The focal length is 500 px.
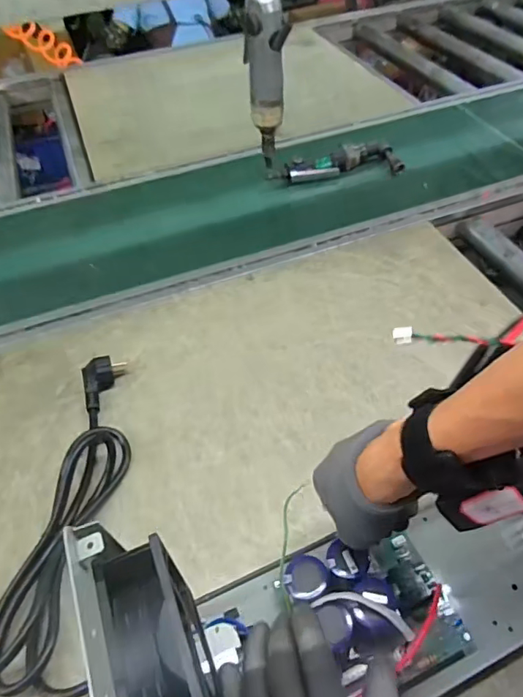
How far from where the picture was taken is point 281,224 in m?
0.877

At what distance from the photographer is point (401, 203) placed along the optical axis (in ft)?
2.906

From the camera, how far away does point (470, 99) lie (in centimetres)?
109.9

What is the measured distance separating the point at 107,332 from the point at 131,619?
49.3 cm

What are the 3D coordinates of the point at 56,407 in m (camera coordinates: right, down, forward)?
(-0.249, 0.072, 0.627)

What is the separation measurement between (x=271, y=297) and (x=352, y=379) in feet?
0.602

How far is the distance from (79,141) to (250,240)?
1.811 ft

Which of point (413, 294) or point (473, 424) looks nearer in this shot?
point (473, 424)

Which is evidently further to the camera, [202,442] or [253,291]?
[253,291]

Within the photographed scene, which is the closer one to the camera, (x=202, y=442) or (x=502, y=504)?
(x=502, y=504)

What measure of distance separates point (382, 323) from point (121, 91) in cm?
97.8

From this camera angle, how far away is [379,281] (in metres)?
0.725

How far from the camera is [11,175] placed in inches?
43.39

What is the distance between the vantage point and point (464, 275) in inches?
28.75

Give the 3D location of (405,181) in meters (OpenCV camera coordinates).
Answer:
(0.257, -0.296, 0.888)

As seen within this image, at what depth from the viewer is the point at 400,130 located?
3.276 ft

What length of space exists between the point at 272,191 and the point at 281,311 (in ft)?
1.034

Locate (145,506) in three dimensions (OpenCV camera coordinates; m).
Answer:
(-0.122, 0.167, 0.531)

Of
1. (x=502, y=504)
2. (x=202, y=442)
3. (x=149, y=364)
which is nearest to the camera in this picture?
(x=502, y=504)

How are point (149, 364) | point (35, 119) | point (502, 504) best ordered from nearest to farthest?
1. point (502, 504)
2. point (149, 364)
3. point (35, 119)

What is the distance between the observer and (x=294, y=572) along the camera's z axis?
38.2cm

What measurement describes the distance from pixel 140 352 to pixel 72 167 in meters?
0.600

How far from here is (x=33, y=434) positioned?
1.977 feet
